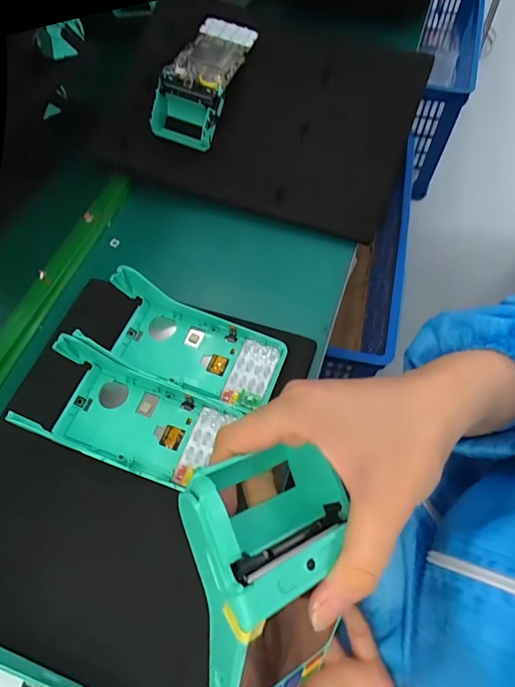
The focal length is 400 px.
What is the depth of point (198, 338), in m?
0.326
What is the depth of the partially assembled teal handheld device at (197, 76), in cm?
45.3
